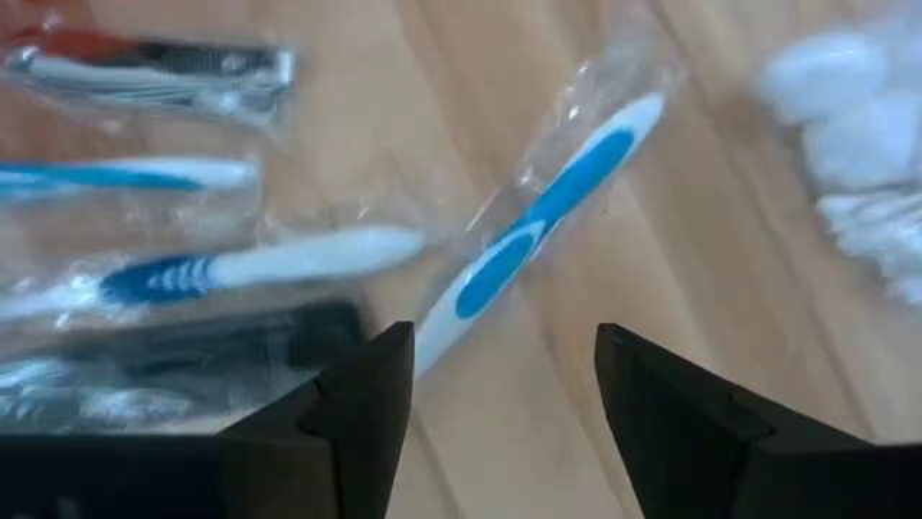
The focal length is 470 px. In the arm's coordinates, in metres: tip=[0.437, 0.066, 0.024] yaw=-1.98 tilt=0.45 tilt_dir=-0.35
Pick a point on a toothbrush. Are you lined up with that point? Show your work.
Toothbrush: at (484, 278)
Spot straight below the gripper: (498, 331)
Error right in the picture ≈ -0.005 m
Error up in the picture ≈ 0.015 m
Picture right, in the arm's axes = (cos(yaw), sin(yaw)) = (cos(-1.98), sin(-1.98)) = (-0.398, -0.917)
Picture up, in the arm's axes = (-sin(yaw), cos(yaw)) = (0.917, -0.398)
Move = error right × picture right + error up × picture up = -0.005 × (-0.398, -0.917) + 0.015 × (0.917, -0.398) = (0.016, -0.001) m
New position = tip + move = (0.437, 0.066) + (0.016, -0.001) = (0.453, 0.065) m
Distance to move = √(0.016² + (-0.001)²) = 0.016 m
Lined up (within 0.02 m)? 0.016 < 0.02, so yes
